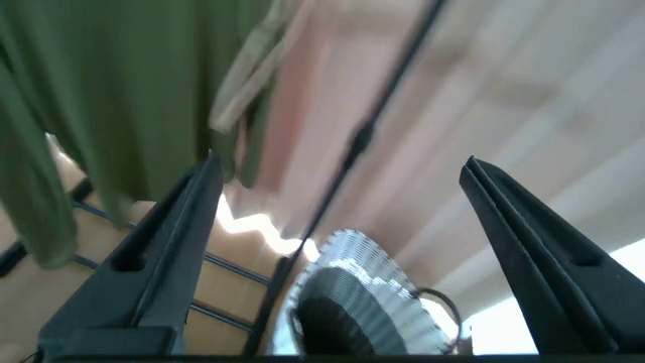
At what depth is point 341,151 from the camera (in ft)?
2.856

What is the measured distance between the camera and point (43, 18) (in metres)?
0.393

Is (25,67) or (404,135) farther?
(404,135)

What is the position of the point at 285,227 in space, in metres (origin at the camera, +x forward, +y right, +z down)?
(1.199, -0.124, 0.171)

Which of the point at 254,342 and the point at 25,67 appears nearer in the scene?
the point at 25,67

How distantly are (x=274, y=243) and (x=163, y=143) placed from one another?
61.1cm

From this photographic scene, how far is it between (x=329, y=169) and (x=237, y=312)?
520 millimetres

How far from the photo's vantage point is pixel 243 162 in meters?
0.846

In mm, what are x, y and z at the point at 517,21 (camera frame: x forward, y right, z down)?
(555, 337, -270)

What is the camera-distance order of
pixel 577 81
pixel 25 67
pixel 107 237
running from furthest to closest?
pixel 107 237 > pixel 577 81 > pixel 25 67

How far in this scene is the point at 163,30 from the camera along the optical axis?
51.2cm

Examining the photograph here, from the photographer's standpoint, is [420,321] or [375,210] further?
[375,210]

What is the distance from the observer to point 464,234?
1.000 meters

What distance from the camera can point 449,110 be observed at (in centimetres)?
71.3

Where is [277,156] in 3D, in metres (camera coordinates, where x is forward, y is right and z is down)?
(0.935, -0.119, -0.067)

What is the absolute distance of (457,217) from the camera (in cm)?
97.0

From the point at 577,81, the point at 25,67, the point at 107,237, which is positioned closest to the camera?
the point at 25,67

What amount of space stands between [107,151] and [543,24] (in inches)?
31.96

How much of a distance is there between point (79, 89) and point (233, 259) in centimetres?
74.1

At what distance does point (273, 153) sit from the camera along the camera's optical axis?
923mm

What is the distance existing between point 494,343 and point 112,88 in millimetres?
1239

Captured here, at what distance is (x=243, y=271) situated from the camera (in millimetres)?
1080

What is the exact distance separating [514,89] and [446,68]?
143mm
